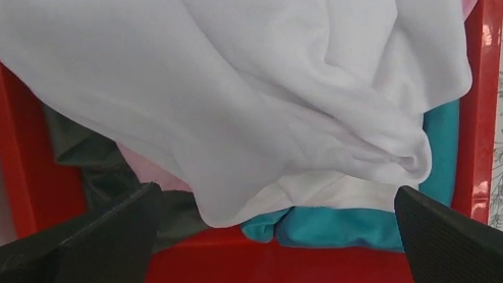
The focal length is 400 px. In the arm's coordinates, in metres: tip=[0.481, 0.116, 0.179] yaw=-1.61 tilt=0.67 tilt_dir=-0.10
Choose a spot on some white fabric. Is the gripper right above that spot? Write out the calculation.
White fabric: pixel (265, 44)
Where the gripper would land: (272, 169)
Gap right in the image ≈ -0.004 m
Gap up in the image ≈ 0.055 m
Image right, in the arm's axes = (cos(yaw), sin(yaw)) = (cos(-1.61), sin(-1.61)) = (-0.039, -0.999)
Image up, in the arm's axes = (-sin(yaw), cos(yaw)) = (0.999, -0.039)
Move = gap right × image right + gap up × image up = -0.004 × (-0.039, -0.999) + 0.055 × (0.999, -0.039) = (0.055, 0.002) m
New position = tip + move = (0.481, 0.116) + (0.055, 0.002) = (0.536, 0.118) m
Length of the move = √(0.055² + 0.002²) = 0.055 m
Lined up (within 0.02 m)? 0.055 ≥ 0.02, so no
